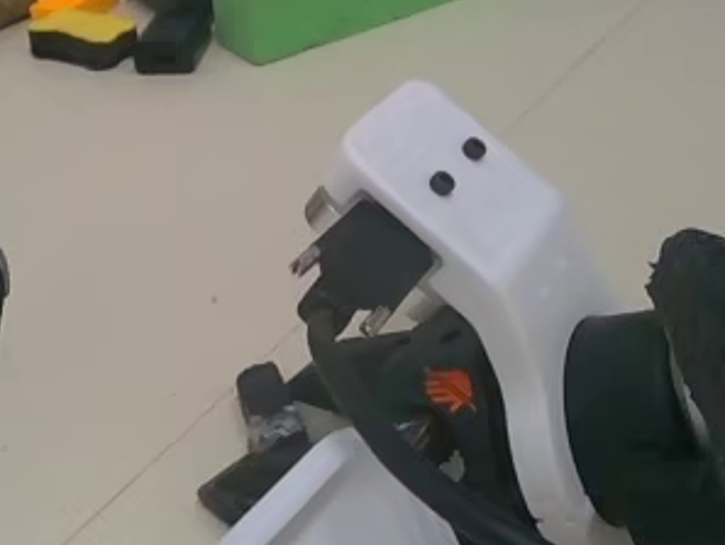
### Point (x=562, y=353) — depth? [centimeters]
Its depth is about 20.3 centimetres.

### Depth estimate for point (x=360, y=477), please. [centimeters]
Maybe 18.8 centimetres.

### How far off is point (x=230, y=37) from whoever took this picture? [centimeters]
Roughly 62.5 centimetres.

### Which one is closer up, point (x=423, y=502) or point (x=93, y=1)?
point (x=423, y=502)

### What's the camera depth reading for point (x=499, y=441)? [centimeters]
Estimated at 20.9 centimetres.

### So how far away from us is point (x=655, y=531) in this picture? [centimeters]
Approximately 20.6 centimetres.

